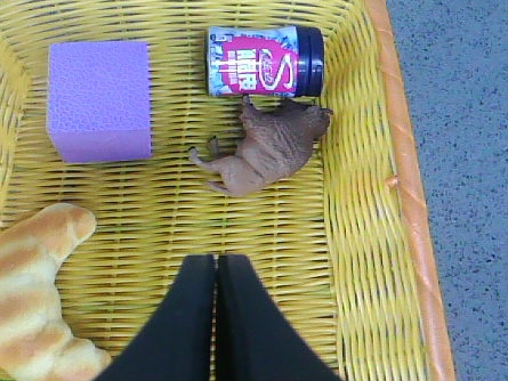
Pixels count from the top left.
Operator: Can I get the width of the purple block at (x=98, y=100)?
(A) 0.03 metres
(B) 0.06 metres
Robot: B
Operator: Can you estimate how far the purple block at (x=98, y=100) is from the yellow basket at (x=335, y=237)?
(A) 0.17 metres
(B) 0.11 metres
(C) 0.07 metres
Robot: A
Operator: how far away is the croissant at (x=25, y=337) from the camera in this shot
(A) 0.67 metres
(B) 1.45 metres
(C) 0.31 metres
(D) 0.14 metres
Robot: C
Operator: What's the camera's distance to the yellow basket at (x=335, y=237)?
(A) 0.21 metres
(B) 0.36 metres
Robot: B
